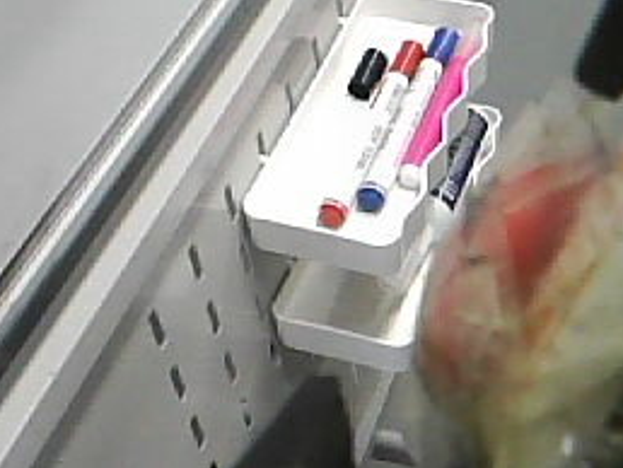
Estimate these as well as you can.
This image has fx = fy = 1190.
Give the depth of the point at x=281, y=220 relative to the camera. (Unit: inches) 24.6in
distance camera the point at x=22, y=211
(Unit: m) 0.441m
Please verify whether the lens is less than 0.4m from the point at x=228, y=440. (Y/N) N
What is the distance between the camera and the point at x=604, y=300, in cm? 9.7cm
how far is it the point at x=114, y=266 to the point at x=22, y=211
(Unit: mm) 69mm
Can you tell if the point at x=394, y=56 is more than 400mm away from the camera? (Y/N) Y
